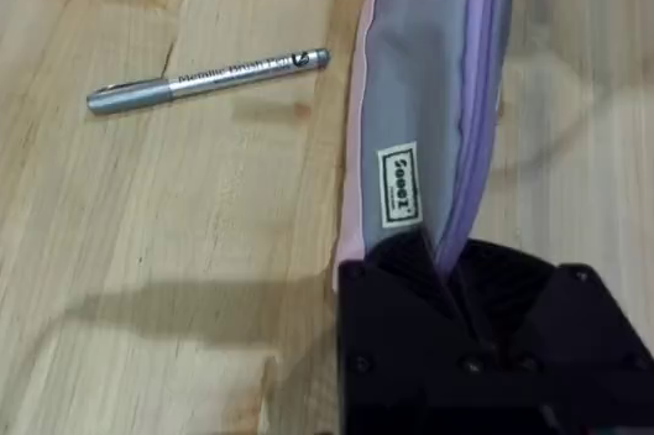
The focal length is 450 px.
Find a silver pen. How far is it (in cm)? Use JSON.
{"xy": [208, 79], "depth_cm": 26.8}
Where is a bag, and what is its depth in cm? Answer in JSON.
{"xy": [396, 184], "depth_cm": 20.1}
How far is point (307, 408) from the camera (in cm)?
23.5
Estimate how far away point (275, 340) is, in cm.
24.1
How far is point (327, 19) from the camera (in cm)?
29.8
